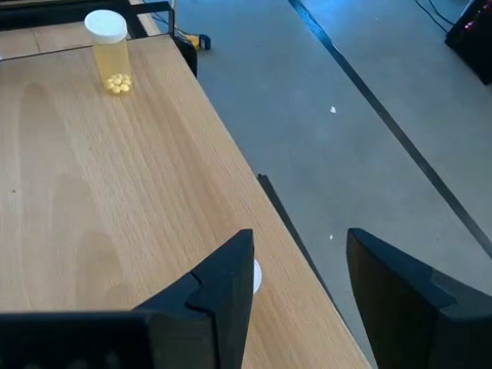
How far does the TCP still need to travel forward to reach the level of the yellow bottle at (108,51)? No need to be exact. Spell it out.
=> Sixteen centimetres
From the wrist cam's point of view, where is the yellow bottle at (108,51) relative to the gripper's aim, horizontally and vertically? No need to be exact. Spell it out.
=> Left thirteen centimetres, up six centimetres
